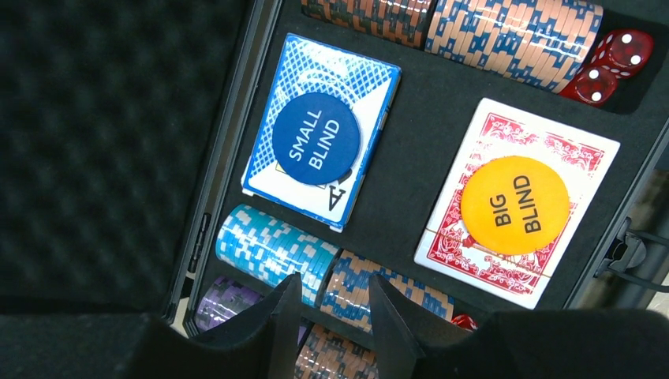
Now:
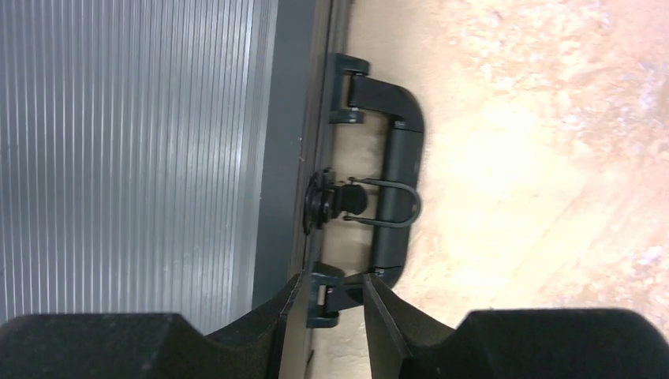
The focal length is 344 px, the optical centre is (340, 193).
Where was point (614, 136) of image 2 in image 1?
out of view
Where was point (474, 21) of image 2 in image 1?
out of view
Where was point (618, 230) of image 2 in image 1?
out of view
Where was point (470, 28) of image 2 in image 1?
out of view
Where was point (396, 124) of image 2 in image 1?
out of view
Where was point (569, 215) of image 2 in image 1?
out of view
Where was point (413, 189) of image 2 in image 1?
out of view
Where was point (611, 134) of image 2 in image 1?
out of view
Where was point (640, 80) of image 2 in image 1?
out of view
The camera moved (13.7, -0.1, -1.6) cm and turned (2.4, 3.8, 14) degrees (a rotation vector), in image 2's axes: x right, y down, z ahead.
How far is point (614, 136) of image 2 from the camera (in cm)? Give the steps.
In image 1: out of view, so can't triangulate
Estimated depth ≈ 21.3 cm
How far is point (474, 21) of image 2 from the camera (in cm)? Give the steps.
In image 1: out of view, so can't triangulate
Estimated depth ≈ 21.6 cm
